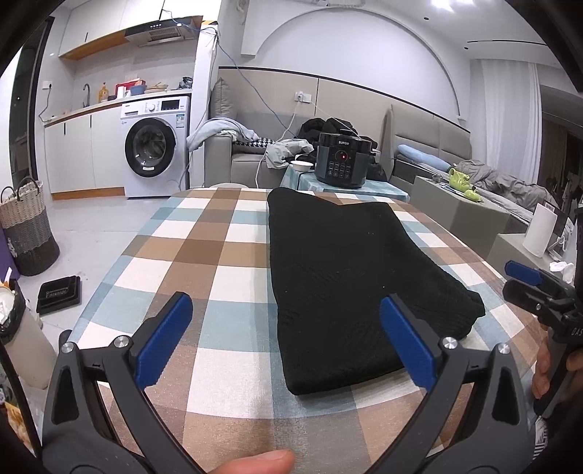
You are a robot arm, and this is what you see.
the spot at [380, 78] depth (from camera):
200.5 cm
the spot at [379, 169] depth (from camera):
129.5 cm
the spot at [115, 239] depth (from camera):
106.5 cm
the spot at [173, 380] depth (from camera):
12.6 cm
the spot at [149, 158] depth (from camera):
143.9 cm
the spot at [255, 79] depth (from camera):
179.5 cm
